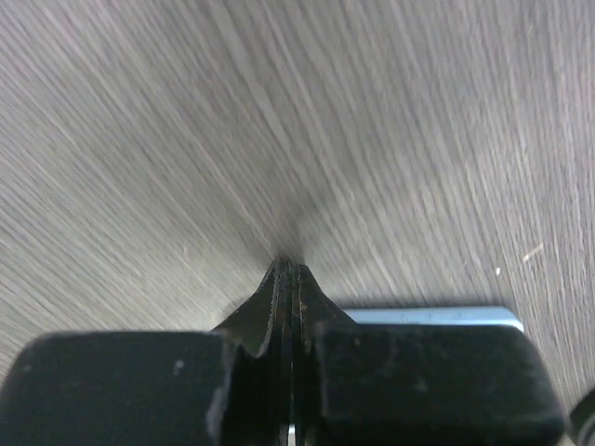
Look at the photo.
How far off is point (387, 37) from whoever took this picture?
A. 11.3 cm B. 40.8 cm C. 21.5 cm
A

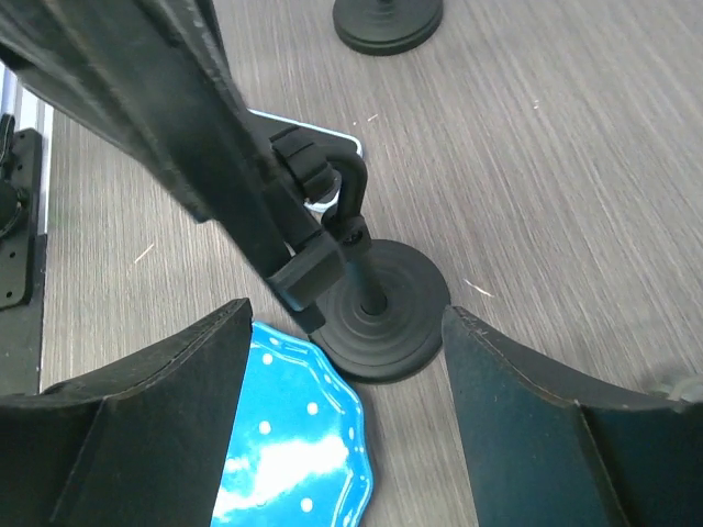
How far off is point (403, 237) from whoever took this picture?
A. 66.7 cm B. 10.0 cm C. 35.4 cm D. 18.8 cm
C

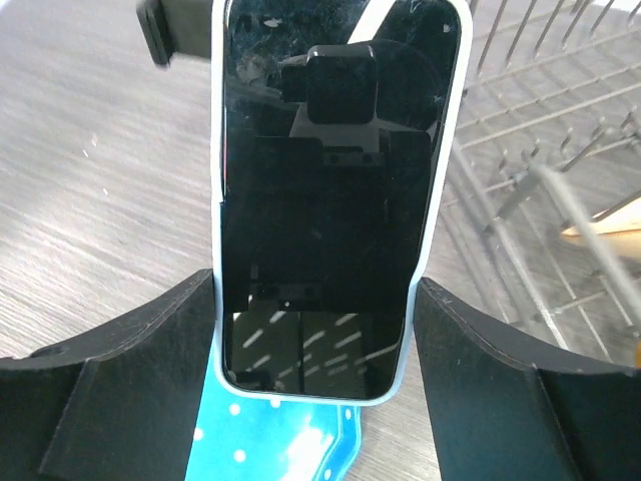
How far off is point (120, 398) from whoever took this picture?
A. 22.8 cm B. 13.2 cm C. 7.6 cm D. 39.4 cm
C

